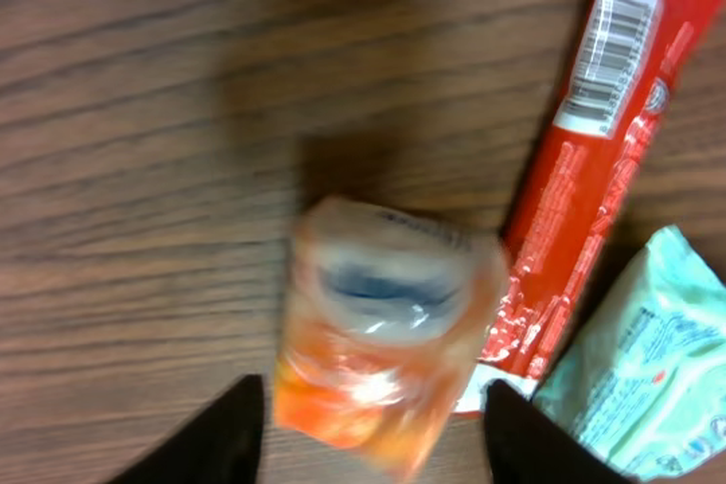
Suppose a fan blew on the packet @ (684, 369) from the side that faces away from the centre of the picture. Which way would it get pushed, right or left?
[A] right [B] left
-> B
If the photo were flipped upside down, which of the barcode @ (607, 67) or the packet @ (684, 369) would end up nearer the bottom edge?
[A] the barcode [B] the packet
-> A
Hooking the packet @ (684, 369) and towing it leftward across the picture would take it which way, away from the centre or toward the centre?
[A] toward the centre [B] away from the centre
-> A
